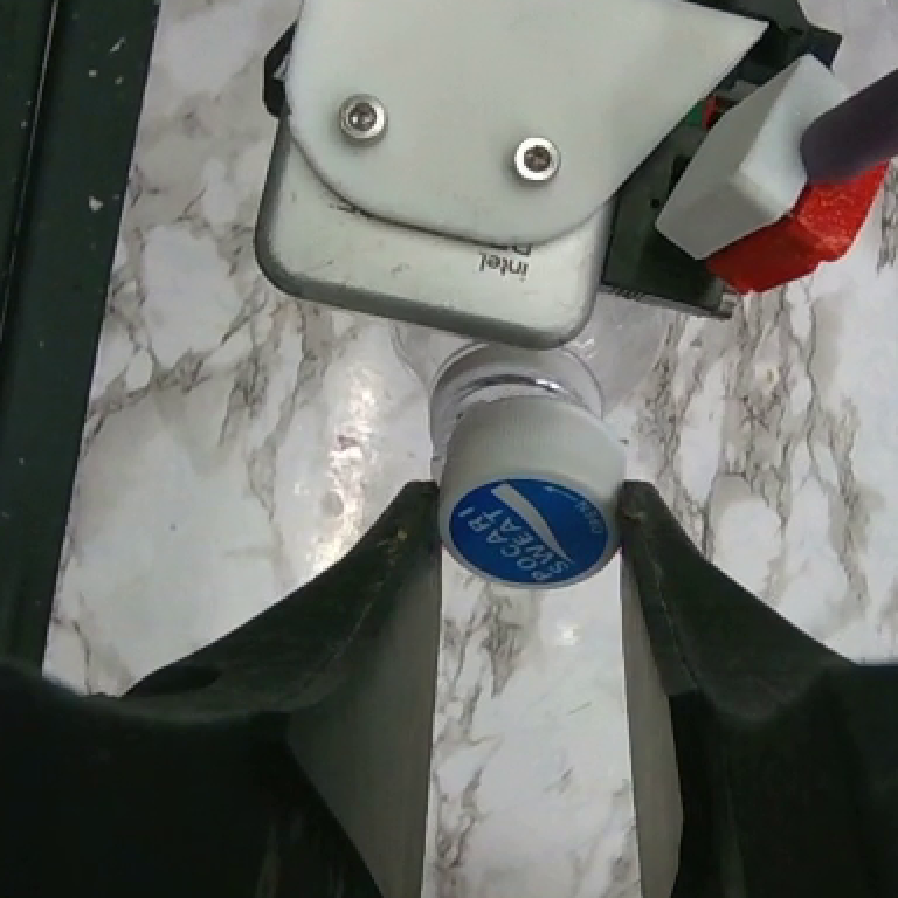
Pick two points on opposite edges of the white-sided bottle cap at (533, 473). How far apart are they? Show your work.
Actual size: about 3.1 cm
Endpoints: (520, 586), (542, 398)
Apparent size = sqrt((542 - 520)^2 + (586 - 398)^2) = 189 px
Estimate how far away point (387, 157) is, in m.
0.104
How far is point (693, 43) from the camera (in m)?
0.107
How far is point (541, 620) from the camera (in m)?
0.470
